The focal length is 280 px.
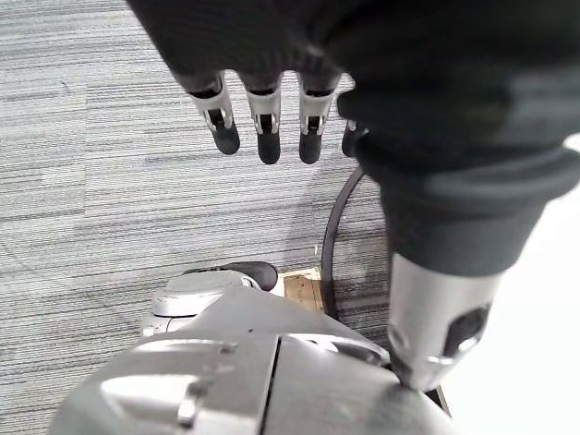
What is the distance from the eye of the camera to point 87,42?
602 millimetres

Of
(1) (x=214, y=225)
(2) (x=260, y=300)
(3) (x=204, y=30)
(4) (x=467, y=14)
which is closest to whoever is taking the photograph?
(4) (x=467, y=14)

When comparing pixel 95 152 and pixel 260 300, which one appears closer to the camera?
pixel 260 300

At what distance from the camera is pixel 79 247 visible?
52.9 cm

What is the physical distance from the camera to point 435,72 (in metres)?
0.045

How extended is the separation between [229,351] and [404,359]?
0.184 ft

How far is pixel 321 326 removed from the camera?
0.119m

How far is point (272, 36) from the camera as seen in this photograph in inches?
2.78

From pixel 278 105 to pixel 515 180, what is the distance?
0.436 ft

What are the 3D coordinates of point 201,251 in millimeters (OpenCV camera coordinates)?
(-167, 65, 534)

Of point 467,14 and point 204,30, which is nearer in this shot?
point 467,14

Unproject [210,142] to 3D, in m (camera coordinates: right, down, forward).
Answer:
(-0.162, -0.152, 0.580)

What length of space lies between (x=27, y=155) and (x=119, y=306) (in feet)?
1.137

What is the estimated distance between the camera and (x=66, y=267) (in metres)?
0.521

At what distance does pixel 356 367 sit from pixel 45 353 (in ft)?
2.066

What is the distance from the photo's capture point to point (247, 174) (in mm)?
571

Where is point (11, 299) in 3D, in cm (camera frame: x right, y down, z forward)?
(-49.8, 14.8, 50.8)

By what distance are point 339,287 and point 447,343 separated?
468 millimetres

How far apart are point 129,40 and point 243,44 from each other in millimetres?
705

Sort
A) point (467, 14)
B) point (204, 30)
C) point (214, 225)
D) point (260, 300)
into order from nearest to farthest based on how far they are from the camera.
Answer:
point (467, 14), point (204, 30), point (260, 300), point (214, 225)

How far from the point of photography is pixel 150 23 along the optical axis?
0.074 metres

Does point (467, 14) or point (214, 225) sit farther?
point (214, 225)

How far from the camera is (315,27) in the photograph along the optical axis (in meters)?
0.060
